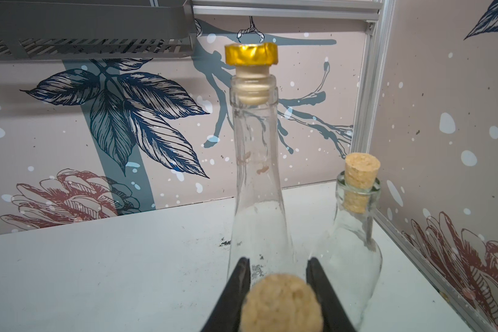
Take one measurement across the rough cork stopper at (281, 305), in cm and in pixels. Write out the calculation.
Actual span ≈ 2.4 cm
Opposite edges: (243, 305), (319, 305)
Span in the image = 319 - 243 = 76 px
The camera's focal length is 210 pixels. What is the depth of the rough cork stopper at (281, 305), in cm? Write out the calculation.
Depth = focal length × actual span / span in the image = 210 × 2.4 / 76 = 6.6 cm
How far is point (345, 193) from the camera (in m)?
0.143
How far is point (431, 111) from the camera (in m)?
0.377
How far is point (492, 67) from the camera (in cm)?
27.6
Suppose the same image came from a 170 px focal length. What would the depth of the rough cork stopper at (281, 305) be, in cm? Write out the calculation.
Depth = focal length × actual span / span in the image = 170 × 2.4 / 76 = 5.4 cm
